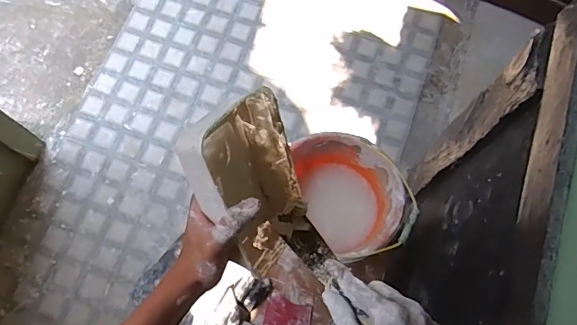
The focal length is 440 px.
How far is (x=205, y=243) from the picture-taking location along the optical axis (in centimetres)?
38.3

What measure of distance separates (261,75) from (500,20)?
94.0cm

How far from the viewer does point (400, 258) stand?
125.6 centimetres

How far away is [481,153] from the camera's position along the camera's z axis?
94.4 cm

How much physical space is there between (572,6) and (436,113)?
941 millimetres

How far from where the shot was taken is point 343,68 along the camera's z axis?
1.690m

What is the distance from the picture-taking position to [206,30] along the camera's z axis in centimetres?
172.1

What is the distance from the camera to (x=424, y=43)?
1.711 meters

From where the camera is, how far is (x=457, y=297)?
0.839m

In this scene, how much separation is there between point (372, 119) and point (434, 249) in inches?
27.07

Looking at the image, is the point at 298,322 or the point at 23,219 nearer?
the point at 298,322

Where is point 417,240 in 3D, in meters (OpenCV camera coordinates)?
(0.355, 0.217, 1.213)

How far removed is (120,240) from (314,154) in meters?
0.819

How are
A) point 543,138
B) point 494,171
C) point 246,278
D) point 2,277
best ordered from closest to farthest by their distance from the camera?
point 543,138, point 494,171, point 246,278, point 2,277

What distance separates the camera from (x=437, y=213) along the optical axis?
44.41 inches

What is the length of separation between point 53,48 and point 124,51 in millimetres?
281

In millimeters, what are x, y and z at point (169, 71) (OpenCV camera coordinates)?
(-453, -342, 1674)

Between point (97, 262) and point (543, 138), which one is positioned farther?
point (97, 262)

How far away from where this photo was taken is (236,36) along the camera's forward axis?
172.0 cm

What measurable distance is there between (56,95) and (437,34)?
145.1 cm

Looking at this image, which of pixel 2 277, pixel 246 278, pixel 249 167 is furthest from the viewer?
pixel 2 277

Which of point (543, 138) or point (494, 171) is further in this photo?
point (494, 171)

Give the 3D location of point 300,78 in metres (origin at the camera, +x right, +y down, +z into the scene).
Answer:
(0.044, -0.315, 1.683)
